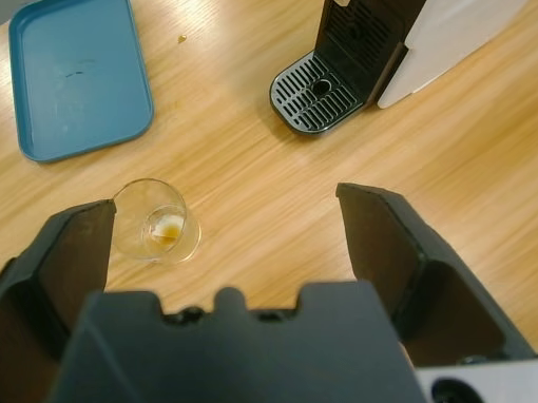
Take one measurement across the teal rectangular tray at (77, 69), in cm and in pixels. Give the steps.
Physical size ≈ 17.1 cm
Edges: (12, 86), (141, 54)
Size in the image = √((141 - 12)² + (86 - 54)²) = 133 px
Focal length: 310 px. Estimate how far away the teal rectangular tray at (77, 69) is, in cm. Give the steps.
Depth = focal length × physical size / size in the image = 310 × 17.1 / 133 = 39.9 cm
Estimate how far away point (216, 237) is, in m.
0.339
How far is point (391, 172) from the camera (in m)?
0.331
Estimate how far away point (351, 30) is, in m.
0.280
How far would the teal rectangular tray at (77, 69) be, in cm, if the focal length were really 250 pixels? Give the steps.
Depth = focal length × physical size / size in the image = 250 × 17.1 / 133 = 32.1 cm
